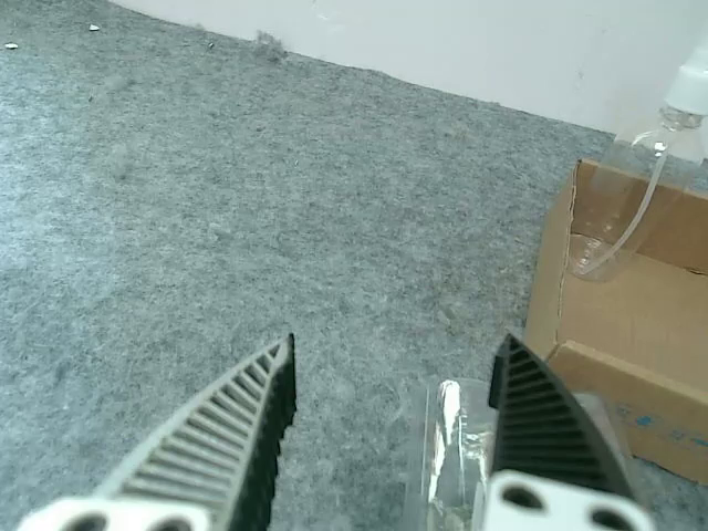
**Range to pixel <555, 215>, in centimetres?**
Its depth is about 35.4cm.

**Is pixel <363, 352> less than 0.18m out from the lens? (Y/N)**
N.

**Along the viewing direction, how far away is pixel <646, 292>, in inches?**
Looks like 13.0in.

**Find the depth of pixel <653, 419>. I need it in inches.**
Its depth is about 8.8in.

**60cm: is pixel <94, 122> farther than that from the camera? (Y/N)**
N.

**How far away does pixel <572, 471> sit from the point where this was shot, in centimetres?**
About 8.5cm from the camera.

